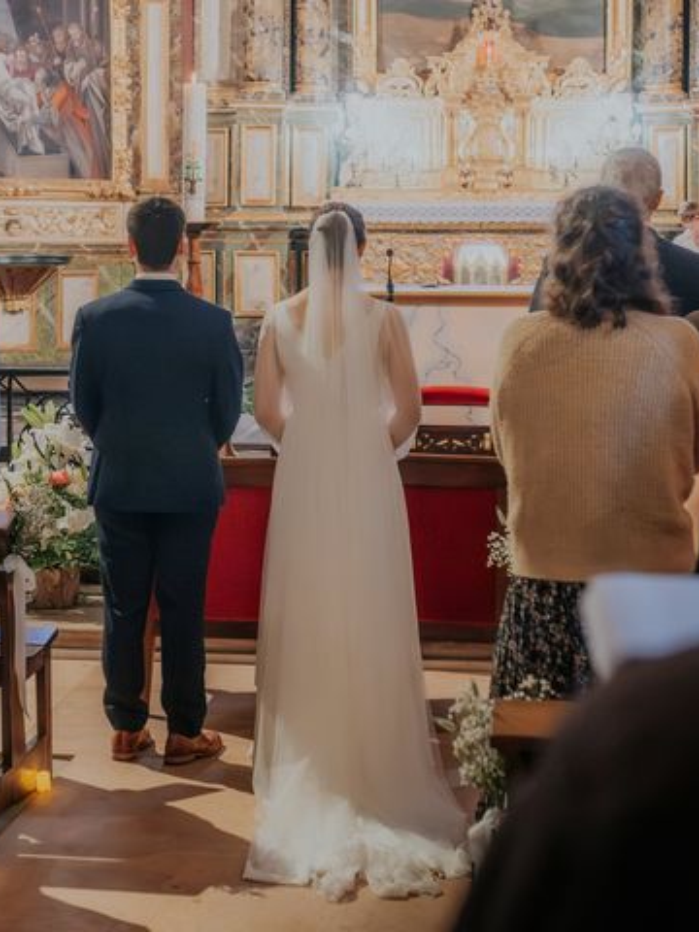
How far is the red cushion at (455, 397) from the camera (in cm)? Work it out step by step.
Opposite edges: (421, 395), (489, 396)
True span ≈ 30.1 cm
Apparent span = √((489 − 421)² + (396 − 395)²) = 68 px
Focal length ≈ 1710 px
Depth = focal length × true span ÷ apparent span = 1710 × 30.1 ÷ 68 = 756.9 cm
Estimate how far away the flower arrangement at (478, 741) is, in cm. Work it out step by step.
Opposite edges: (440, 715), (512, 784)
True span ≈ 21.4 cm
Apparent span = √((512 − 440)² + (784 − 715)²) = 100 px
Depth = focal length × true span ÷ apparent span = 1710 × 21.4 ÷ 100 = 365.9 cm
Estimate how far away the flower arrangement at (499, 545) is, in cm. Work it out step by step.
Opposite edges: (499, 508), (499, 572)
True span ≈ 23.4 cm
Apparent span = 572 − 508 = 64 px
Depth = focal length × true span ÷ apparent span = 1710 × 23.4 ÷ 64 = 625.2 cm
